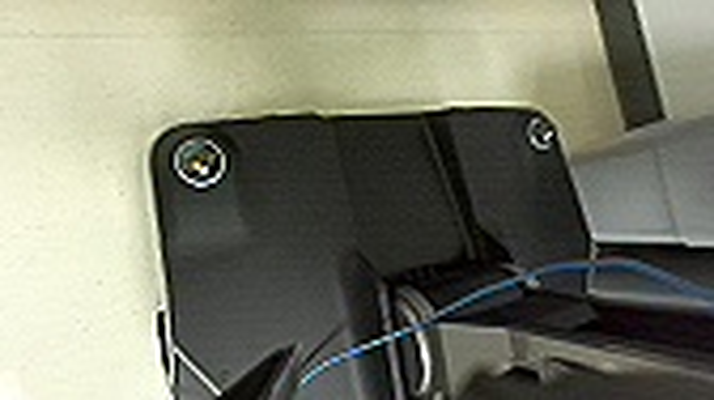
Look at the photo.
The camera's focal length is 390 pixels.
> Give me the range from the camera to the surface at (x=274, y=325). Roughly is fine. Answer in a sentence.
The distance from the camera to the surface at (x=274, y=325) is 43 cm.
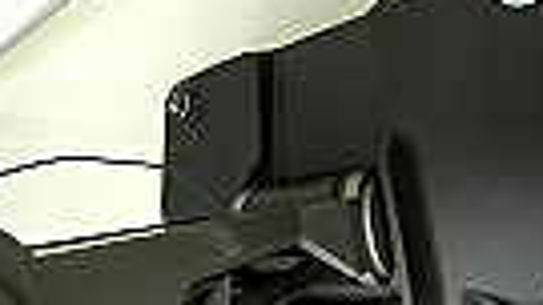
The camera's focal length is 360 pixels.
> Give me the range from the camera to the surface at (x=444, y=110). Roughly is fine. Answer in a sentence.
The distance from the camera to the surface at (x=444, y=110) is 40 cm.
